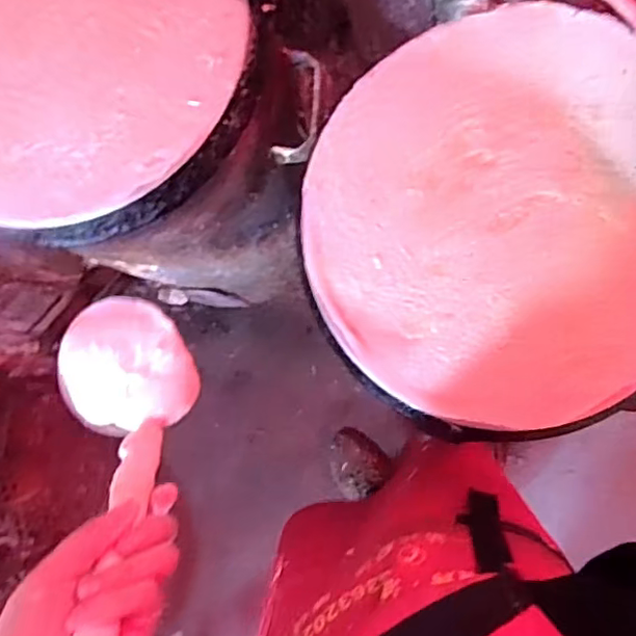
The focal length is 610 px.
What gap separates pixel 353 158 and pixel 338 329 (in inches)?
6.26

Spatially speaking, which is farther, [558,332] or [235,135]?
[235,135]

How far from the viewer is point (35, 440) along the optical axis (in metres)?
1.586

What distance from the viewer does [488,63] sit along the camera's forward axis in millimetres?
552

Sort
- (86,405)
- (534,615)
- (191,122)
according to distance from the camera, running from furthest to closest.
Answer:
(191,122), (86,405), (534,615)

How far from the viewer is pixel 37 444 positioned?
5.214 ft

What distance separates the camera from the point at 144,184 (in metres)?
0.599

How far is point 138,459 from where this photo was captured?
1.362ft

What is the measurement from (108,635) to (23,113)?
1.628 feet

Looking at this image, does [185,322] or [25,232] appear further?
[185,322]

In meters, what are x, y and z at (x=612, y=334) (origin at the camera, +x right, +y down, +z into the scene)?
(0.270, 0.015, 0.516)

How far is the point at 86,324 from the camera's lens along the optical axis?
0.473 m

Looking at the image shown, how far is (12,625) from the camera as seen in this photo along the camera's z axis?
1.019 ft

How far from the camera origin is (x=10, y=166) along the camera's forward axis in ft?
2.085

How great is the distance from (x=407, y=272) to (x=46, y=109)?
36.5cm

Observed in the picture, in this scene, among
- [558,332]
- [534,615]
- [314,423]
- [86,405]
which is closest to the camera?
[534,615]

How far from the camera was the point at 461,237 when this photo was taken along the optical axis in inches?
21.42

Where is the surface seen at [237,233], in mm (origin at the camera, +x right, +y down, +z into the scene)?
(-90, -100, 791)

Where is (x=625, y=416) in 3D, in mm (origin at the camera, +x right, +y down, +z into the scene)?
(694, 222, 1260)

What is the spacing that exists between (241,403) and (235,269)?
649 mm

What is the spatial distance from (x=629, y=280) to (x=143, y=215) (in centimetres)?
45.6

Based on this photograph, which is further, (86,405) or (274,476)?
(274,476)

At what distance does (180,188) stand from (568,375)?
40.1 cm
